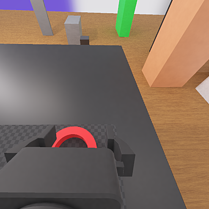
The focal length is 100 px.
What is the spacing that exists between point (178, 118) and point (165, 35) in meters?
0.83

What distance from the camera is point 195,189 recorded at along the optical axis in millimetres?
712

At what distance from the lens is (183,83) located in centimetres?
127.7

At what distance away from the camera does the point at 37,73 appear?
389 mm

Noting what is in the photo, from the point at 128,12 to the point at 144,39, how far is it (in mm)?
611

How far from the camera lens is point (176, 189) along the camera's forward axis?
0.693 ft

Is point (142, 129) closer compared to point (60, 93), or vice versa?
point (142, 129)

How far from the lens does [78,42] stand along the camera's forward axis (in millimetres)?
1818

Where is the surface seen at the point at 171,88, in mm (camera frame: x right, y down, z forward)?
(853, -211, 1303)

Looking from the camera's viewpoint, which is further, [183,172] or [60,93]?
[183,172]

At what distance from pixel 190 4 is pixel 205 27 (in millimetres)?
206

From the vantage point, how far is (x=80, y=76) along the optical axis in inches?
15.66

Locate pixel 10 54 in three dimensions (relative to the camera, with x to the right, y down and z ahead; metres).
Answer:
(-0.466, -0.249, 0.455)

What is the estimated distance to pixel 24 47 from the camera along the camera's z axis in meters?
0.51

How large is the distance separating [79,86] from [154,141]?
293 millimetres

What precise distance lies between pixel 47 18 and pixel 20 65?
2.15 metres

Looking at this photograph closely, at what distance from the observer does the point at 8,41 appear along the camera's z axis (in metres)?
1.76

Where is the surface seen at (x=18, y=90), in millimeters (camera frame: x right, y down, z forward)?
(-303, -49, 327)

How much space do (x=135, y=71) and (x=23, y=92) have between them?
56.03 inches

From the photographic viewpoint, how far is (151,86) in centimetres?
126.5
